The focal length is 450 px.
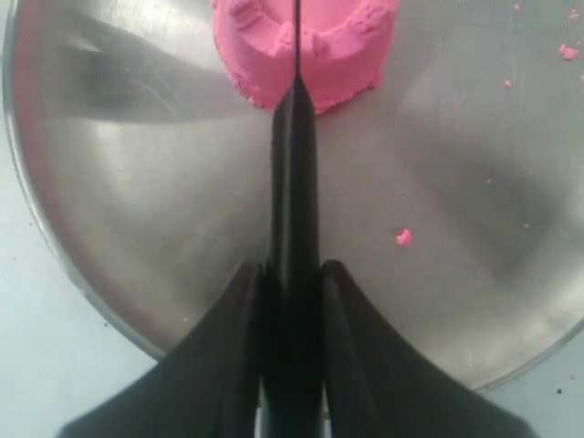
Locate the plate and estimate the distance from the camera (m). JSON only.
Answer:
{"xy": [138, 229], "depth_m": 0.179}

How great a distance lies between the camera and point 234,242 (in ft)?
0.590

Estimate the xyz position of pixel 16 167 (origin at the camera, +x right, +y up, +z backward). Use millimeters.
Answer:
(-106, 13, -176)

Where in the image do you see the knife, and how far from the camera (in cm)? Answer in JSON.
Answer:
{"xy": [294, 174], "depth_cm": 11.4}

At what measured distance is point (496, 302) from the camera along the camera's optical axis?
177mm

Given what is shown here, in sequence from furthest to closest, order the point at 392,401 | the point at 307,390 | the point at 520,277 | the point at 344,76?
the point at 520,277
the point at 344,76
the point at 307,390
the point at 392,401

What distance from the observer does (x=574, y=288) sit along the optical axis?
0.572 ft

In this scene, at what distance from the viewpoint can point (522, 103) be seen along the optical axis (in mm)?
186

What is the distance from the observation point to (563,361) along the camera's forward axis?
176 mm

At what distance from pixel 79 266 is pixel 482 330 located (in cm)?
15.5

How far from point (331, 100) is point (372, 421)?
0.401 feet

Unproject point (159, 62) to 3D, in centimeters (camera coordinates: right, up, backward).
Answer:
(-5.5, 5.8, -18.9)

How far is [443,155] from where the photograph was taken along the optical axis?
0.605 feet

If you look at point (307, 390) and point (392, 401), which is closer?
point (392, 401)

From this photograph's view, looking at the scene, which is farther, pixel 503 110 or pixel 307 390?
pixel 503 110

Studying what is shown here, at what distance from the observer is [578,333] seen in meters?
0.168

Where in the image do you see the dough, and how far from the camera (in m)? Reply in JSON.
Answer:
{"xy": [351, 46], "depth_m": 0.144}

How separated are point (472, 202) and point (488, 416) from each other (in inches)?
5.04

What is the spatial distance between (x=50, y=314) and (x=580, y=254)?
20.9cm

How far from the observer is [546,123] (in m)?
0.185
